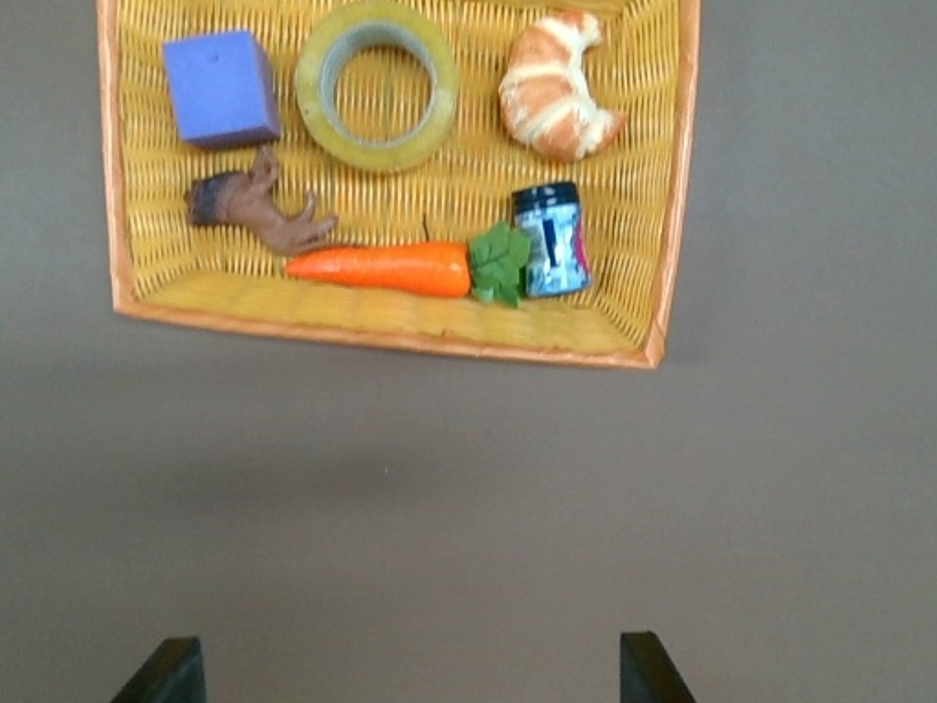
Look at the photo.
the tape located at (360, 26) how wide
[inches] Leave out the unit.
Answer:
4.5
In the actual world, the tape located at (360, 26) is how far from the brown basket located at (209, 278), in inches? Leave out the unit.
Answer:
8.3
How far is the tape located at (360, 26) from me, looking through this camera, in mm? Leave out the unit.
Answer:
491
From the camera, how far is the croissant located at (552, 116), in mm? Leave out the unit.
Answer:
495
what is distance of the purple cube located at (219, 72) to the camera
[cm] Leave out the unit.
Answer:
46.8
